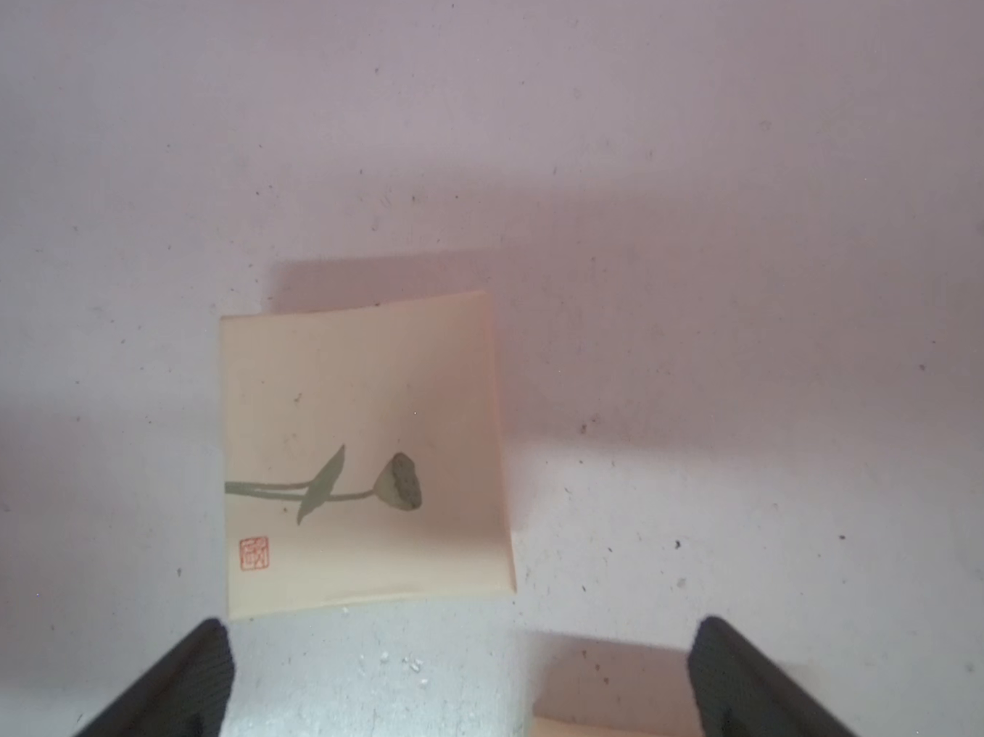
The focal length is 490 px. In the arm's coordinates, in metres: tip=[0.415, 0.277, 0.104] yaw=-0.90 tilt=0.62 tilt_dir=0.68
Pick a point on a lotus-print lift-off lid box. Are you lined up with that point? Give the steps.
Lotus-print lift-off lid box: pixel (360, 395)
Spot straight below the gripper: (467, 577)
Gap right in the image: about -0.034 m
Gap up in the image: about 0.051 m
Image right, in the arm's axes = (cos(yaw), sin(yaw)) = (cos(-0.90), sin(-0.90)) = (0.622, -0.783)
Image up, in the arm's axes = (-sin(yaw), cos(yaw)) = (0.783, 0.622)
Move = gap right * image right + gap up * image up = -0.034 * (0.622, -0.783) + 0.051 * (0.783, 0.622) = (0.019, 0.058) m
Goal = tip + move = (0.415, 0.277) + (0.019, 0.058) = (0.434, 0.335) m
Distance to move = sqrt(0.019^2 + 0.058^2) = 0.061 m
Lined up (within 0.02 m)? 0.061 >= 0.02, so no
